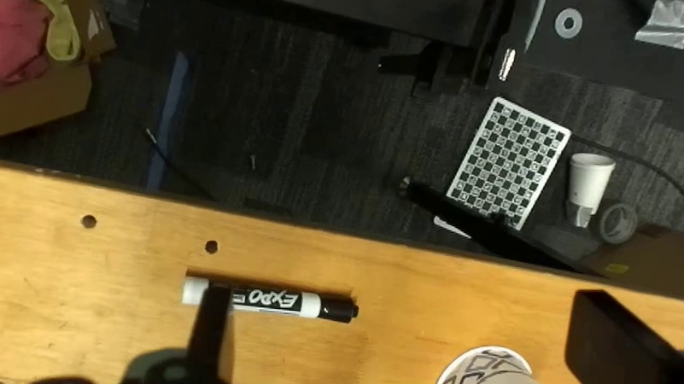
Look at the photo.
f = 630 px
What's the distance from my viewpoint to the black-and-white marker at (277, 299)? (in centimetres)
41.1 centimetres

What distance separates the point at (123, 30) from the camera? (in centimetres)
115.2 centimetres

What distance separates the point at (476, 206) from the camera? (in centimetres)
139.1 centimetres

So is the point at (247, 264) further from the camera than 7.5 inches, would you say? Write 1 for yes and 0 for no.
1

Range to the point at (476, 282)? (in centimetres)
45.9 centimetres

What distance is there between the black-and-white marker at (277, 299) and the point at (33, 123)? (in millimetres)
806 millimetres

